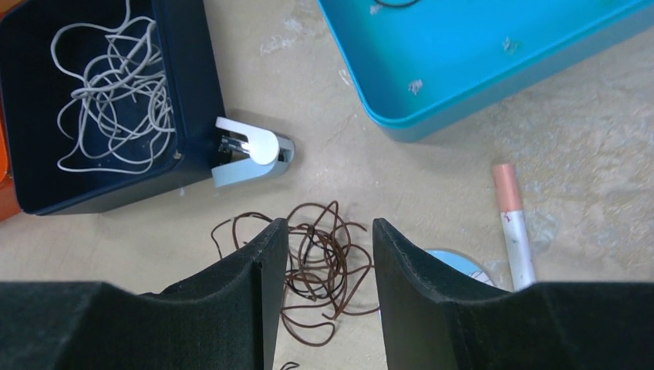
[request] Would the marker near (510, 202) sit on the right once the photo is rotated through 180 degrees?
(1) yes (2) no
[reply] 2
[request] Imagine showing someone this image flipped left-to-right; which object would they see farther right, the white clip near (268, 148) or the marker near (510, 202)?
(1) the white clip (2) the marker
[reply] 1
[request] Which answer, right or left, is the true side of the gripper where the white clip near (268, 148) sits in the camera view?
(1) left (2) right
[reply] 1
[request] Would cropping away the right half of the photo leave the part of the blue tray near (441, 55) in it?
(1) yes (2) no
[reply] 2
